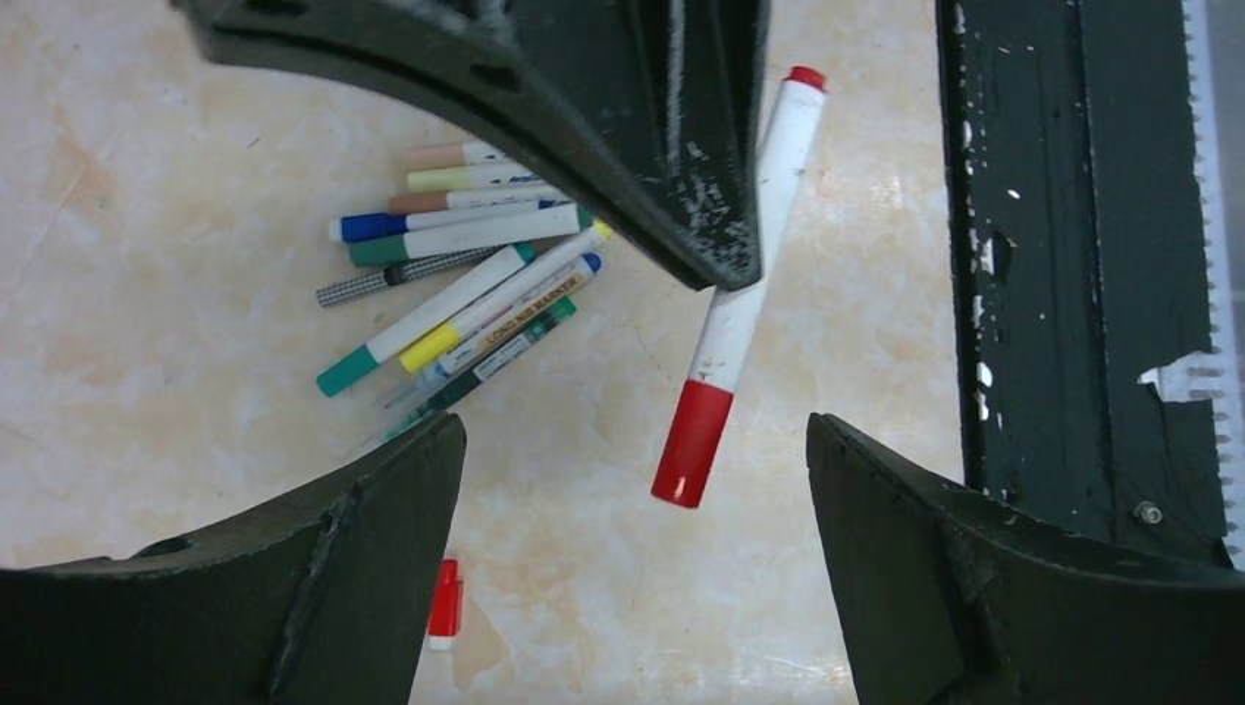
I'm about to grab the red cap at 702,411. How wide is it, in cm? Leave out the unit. 1.2
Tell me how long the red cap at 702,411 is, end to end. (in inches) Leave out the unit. 1.1
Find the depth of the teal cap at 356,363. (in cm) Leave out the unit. 30.5
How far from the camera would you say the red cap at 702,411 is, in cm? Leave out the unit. 15.3
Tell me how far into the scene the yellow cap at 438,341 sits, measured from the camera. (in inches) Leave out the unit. 12.1
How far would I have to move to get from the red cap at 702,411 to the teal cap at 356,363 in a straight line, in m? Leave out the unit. 0.214
